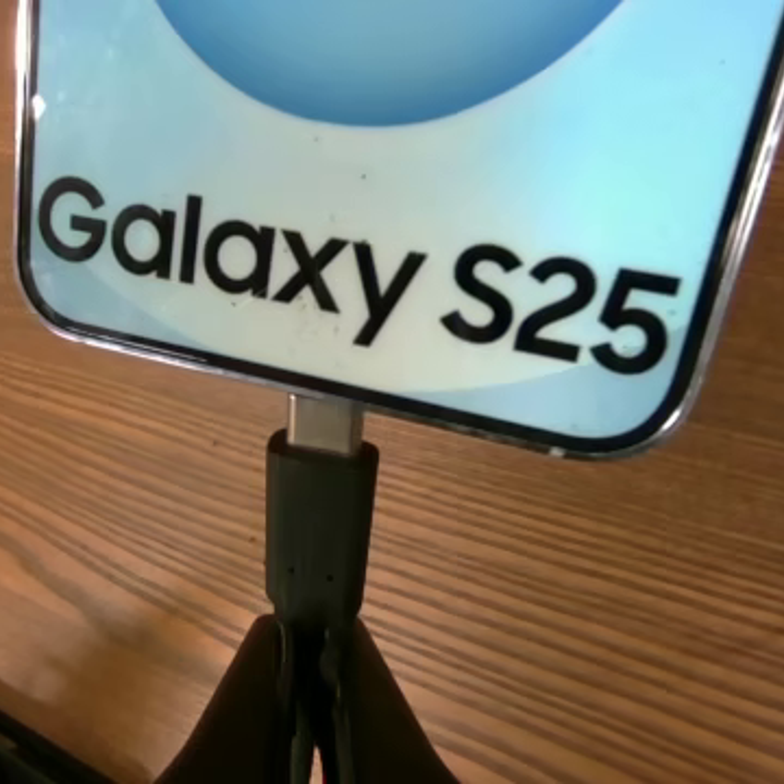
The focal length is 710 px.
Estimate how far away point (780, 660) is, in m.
0.249
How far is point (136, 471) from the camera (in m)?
0.399
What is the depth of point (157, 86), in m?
0.071
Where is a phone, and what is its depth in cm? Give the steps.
Position in the image: (384, 203)
Edge pixels: (18, 228), (750, 228)
Size in the image = 750 - 18 = 732 px
Physical size ≈ 7.2 cm
Depth = focal length · physical size / size in the image = 710 · 7.2 / 732 = 7.0 cm
